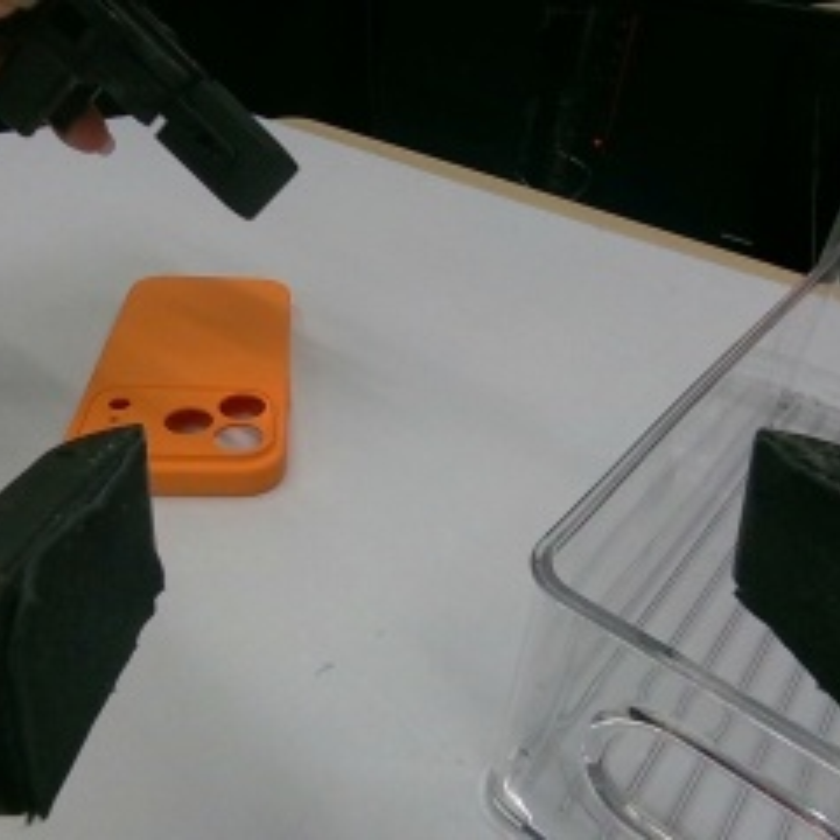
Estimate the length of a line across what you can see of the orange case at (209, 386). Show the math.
Real size ≈ 7.4 cm
Edges: (89, 386), (288, 386)
Apparent size = 288 - 89 = 199 px
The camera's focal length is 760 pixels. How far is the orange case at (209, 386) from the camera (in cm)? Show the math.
Distance = focal length * real size / apparent size = 760 * 7.4 / 199 = 28.3 cm
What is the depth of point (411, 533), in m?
0.245
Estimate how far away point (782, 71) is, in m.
1.678
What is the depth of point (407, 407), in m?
0.308
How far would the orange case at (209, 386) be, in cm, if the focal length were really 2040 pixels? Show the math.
Distance = focal length * real size / apparent size = 2040 * 7.4 / 199 = 75.9 cm
